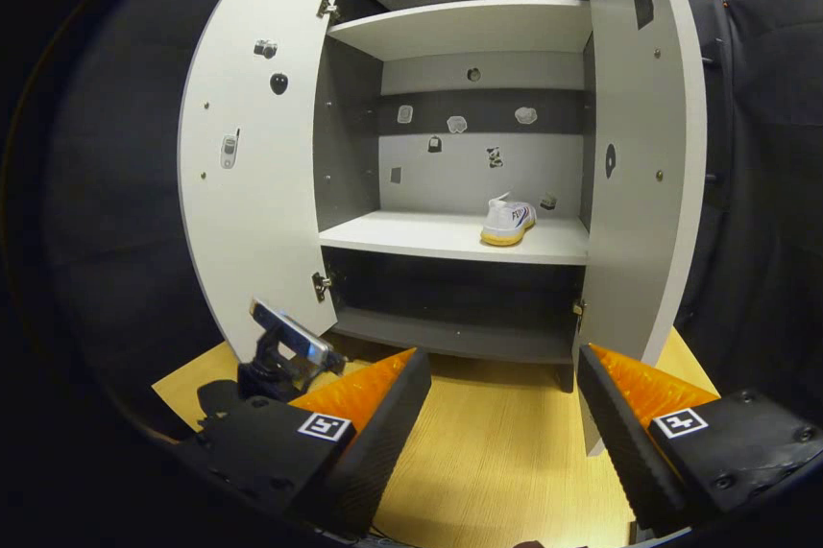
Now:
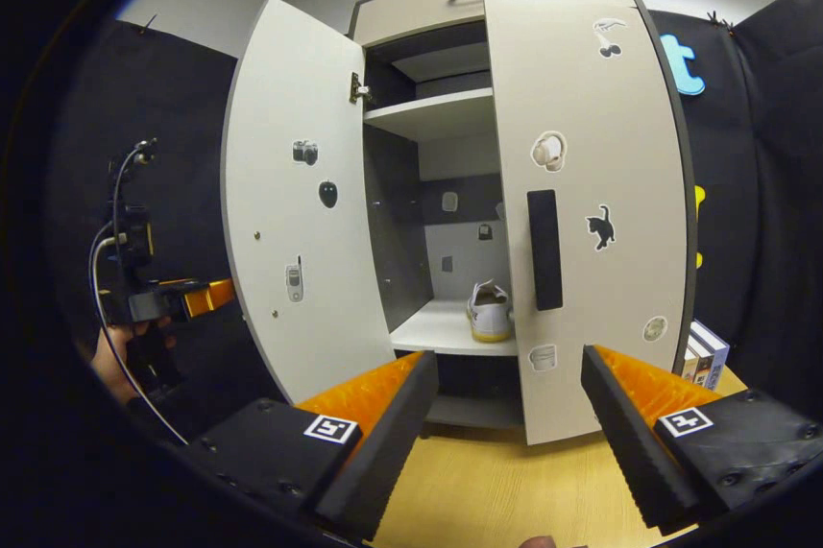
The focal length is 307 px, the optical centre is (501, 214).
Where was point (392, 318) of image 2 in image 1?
[325, 215]
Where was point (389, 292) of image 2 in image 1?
[327, 188]
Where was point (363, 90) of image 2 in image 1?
[332, 8]
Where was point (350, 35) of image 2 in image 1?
out of view
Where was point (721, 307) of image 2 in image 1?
hidden
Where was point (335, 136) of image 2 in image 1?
[297, 41]
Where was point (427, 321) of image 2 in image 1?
[369, 227]
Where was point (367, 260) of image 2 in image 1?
[306, 152]
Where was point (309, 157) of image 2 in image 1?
[268, 53]
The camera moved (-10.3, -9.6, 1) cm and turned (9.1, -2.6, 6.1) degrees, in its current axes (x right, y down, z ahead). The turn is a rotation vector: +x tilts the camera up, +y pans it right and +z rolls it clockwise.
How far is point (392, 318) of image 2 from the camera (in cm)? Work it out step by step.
Match in image 1: (325, 215)
Lens distortion: too large to triangulate
Estimated depth ≈ 52.1 cm
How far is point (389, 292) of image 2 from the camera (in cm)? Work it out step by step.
Match in image 1: (327, 188)
Lens distortion: too large to triangulate
Estimated depth ≈ 52.5 cm
